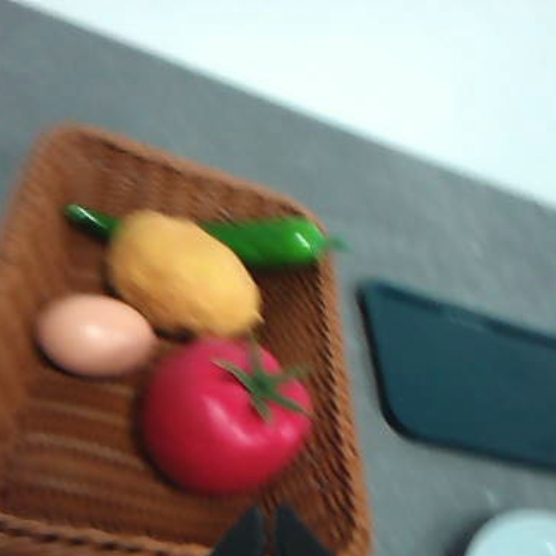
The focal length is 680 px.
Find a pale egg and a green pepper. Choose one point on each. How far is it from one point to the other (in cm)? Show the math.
Pale egg: at (94, 333), depth: about 34.5 cm
Green pepper: at (265, 240), depth: about 43.3 cm
Offset across the image: about 10.7 cm
Depth offset = 43.3 - 34.5 = 8.8 cm
Total distance = sqrt(offset across the image^2 + depth offset^2) = sqrt(10.7^2 + 8.8^2) = 13.9 cm
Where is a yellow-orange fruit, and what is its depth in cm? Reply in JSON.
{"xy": [184, 274], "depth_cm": 37.7}
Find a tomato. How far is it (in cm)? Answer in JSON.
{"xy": [223, 421], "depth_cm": 30.5}
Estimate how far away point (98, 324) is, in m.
0.346
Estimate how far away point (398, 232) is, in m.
0.650
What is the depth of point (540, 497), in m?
0.484
